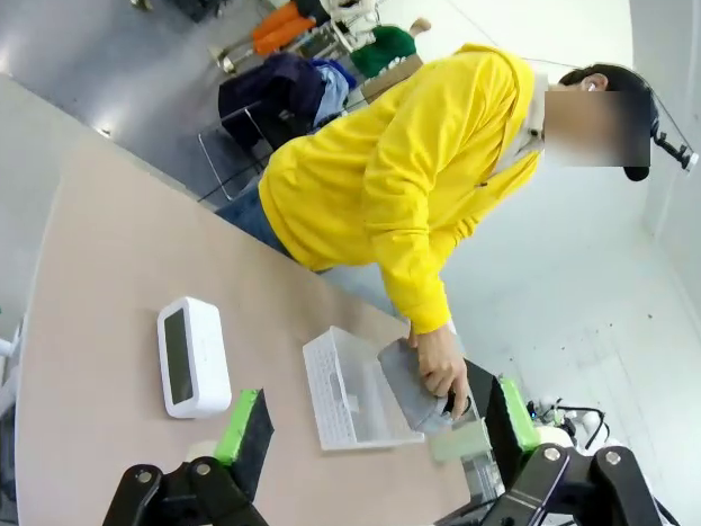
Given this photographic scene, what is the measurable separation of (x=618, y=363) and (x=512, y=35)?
2595 millimetres

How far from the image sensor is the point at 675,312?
225.9cm

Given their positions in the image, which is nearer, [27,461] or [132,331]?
[27,461]

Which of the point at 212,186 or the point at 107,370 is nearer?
the point at 107,370

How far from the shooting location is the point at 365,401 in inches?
32.15

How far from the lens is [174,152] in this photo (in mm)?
2069

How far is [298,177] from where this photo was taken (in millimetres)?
825

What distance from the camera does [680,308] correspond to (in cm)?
224.5

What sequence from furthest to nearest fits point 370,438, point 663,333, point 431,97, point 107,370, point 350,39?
point 350,39, point 663,333, point 370,438, point 431,97, point 107,370

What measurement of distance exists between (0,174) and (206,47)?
2.438 m

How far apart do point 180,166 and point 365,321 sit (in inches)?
62.34

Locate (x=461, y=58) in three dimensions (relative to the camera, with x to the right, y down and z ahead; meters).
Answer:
(0.199, -0.365, 0.648)

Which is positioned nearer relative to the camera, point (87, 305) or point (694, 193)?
point (87, 305)

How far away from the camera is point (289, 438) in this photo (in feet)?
1.902

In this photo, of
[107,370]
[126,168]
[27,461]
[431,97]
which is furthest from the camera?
[431,97]

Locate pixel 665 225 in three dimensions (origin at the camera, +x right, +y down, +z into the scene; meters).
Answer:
(2.227, -0.271, 2.275)

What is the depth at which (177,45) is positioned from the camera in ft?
8.477

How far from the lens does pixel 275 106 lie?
2509 mm

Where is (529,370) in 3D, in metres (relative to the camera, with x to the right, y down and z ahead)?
(1.354, 0.804, 2.818)

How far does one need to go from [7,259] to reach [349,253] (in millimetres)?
1133

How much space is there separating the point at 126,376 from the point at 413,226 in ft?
1.545

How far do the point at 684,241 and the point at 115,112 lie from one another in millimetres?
3534

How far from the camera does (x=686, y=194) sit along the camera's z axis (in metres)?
1.903
